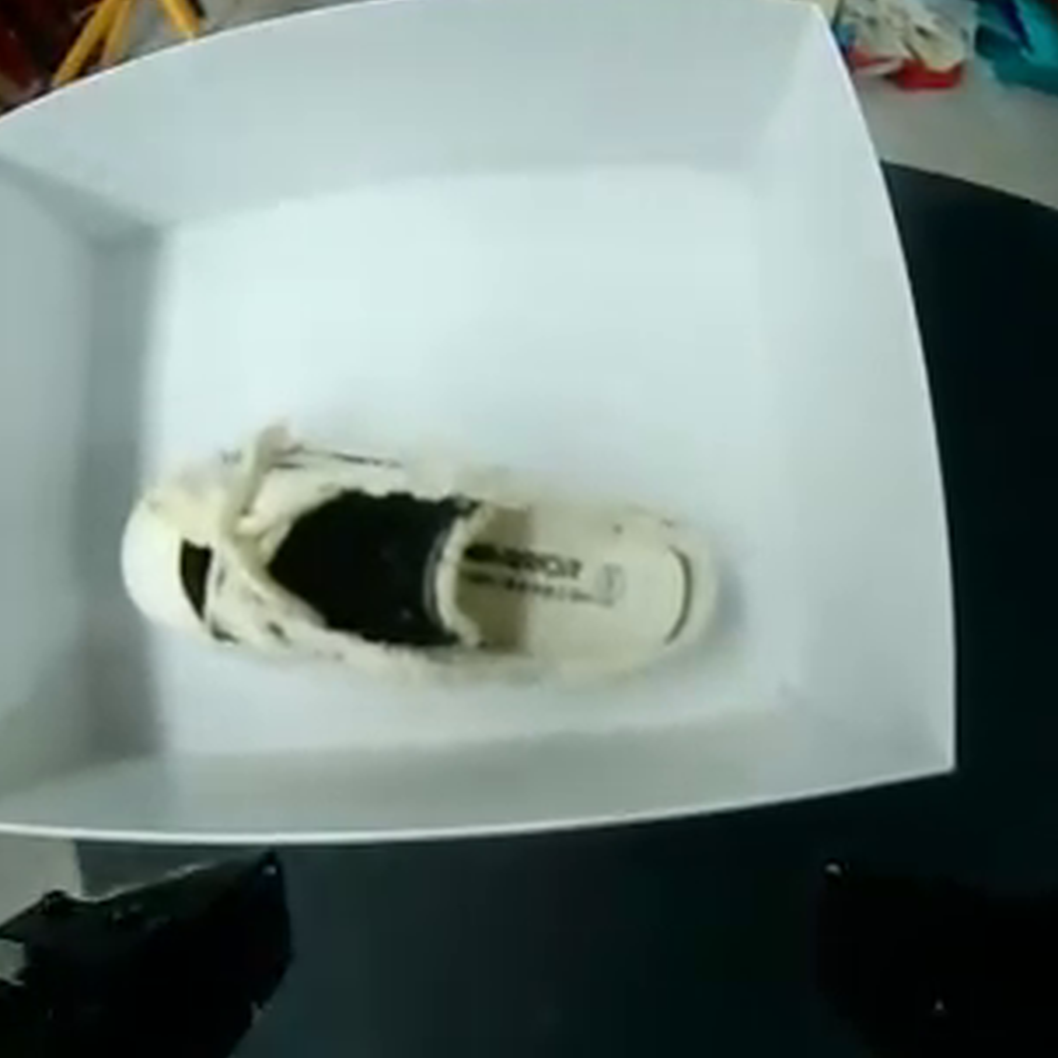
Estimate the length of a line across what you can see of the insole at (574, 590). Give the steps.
Real size ≈ 5.8 cm
Edges: (574, 522), (574, 658)
Apparent size = 658 - 522 = 136 px
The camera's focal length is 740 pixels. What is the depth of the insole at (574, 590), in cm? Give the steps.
Distance = focal length * real size / apparent size = 740 * 5.8 / 136 = 31.6 cm
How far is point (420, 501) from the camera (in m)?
0.289
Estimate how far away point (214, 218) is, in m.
0.333
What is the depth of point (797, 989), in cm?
34.7
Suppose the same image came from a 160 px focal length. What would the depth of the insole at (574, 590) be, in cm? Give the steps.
Distance = focal length * real size / apparent size = 160 * 5.8 / 136 = 6.8 cm
